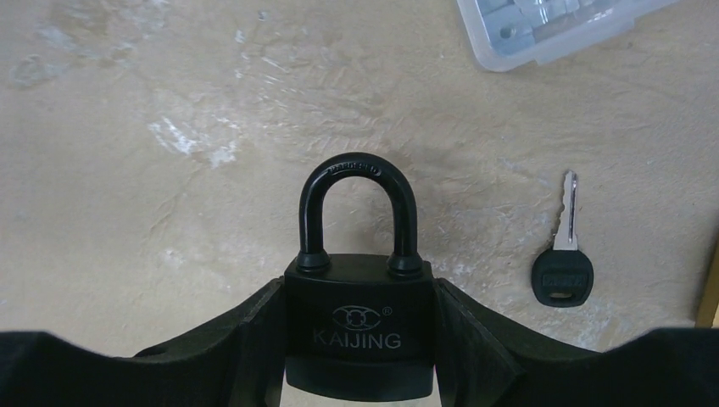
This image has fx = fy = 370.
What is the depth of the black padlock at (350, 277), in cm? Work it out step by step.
True span: about 5.1 cm
Edges: (285, 278), (432, 276)
Apparent span = sqrt((432 - 285)^2 + (278 - 276)^2) = 147 px
Distance = focal length * true span / apparent span = 370 * 5.1 / 147 = 12.8 cm
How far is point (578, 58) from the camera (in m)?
0.15
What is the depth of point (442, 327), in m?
0.13
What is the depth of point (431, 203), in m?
0.17
